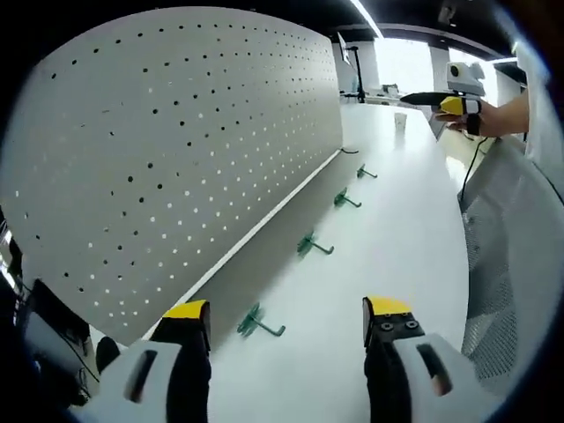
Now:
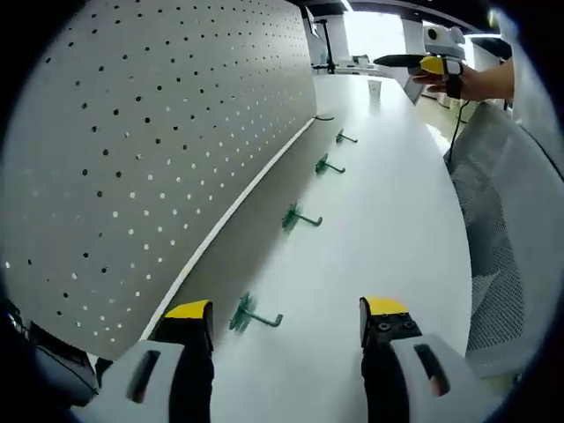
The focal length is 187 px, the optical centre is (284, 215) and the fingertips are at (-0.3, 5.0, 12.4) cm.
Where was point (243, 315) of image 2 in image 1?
[251, 322]
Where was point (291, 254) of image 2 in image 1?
[302, 277]
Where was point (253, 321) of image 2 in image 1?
[258, 328]
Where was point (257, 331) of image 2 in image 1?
[262, 339]
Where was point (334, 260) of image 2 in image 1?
[339, 286]
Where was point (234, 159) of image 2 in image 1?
[262, 186]
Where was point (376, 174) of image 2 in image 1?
[390, 211]
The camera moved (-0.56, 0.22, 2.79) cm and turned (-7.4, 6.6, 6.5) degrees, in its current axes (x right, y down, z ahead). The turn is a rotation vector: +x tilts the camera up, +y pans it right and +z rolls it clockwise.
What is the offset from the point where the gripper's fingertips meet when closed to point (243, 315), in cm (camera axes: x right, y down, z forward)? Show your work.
Same point in image 1: (251, 322)
Lens distortion: too large to triangulate
Estimated depth ≈ 16.9 cm
Right of the camera ≈ -4.2 cm
Down from the camera ≈ 10.3 cm
From the fingertips = (right, down, depth) - fingertips = (-4.2, 10.3, 16.9) - (-0.3, 5.0, 12.4) = (-3.9, 5.3, 4.5) cm
Would closing now pinch that exact spot? no
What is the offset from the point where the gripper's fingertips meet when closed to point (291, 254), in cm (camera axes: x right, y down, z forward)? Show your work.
Same point in image 1: (302, 277)
Lens distortion: small
With the camera's turn undone = (302, 277) rotated by (7.4, -6.6, -6.5) degrees = (285, 250)
Disparity in x = 285 - 291 = -6 px, too small to triangulate
Estimated depth ≈ 21.4 cm
Right of the camera = (x - centre x) · depth / focal length = (291 - 284) · 21.4 / 187 = 0.8 cm
Down from the camera = (y - centre y) · depth / focal length = (254 - 215) · 21.4 / 187 = 4.5 cm
From the fingertips = (right, down, depth) - fingertips = (0.8, 4.5, 21.4) - (-0.3, 5.0, 12.4) = (1.1, -0.5, 9.0) cm
Would closing now pinch that exact spot? no
